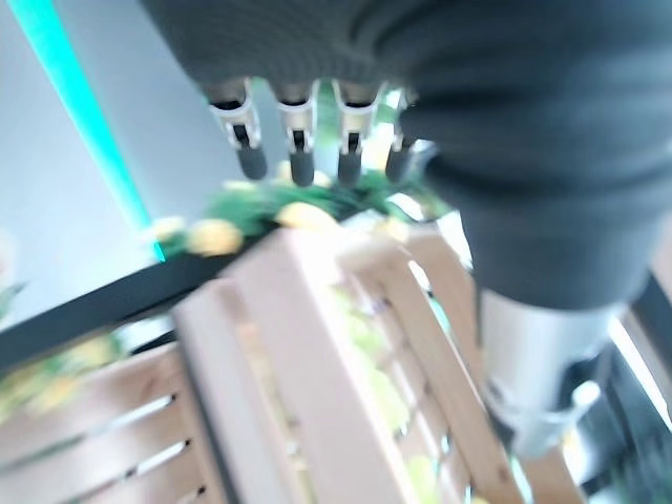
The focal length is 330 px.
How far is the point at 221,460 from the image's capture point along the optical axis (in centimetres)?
19.9

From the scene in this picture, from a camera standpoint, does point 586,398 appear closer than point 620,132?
No

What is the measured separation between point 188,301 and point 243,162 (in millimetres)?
96

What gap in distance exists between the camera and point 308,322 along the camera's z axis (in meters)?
0.17

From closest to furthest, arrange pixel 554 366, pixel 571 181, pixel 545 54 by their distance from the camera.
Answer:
pixel 545 54 → pixel 571 181 → pixel 554 366

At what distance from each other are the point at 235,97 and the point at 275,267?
3.21 inches

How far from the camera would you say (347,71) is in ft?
0.25

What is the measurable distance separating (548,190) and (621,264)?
0.103 ft

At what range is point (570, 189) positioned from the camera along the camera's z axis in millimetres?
70

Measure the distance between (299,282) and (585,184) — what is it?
0.13 metres

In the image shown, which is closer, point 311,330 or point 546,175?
point 546,175

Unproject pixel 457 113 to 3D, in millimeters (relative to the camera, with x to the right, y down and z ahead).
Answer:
(21, -29, 62)

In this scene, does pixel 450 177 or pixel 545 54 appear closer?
pixel 545 54

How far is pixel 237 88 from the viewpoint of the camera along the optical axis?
0.391 ft

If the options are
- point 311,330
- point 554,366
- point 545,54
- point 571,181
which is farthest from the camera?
point 311,330

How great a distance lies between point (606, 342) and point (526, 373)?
0.03 metres

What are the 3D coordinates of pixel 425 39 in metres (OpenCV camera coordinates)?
(0.014, -0.039, 0.056)

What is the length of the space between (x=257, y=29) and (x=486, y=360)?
0.452 feet

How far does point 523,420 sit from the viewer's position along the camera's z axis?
155 mm

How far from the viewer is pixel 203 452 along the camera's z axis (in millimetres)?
207

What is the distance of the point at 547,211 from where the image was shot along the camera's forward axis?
7.5 cm

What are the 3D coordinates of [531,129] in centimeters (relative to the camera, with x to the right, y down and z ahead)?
(3.5, -2.6, 6.1)

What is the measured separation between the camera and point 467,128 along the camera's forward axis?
63 mm
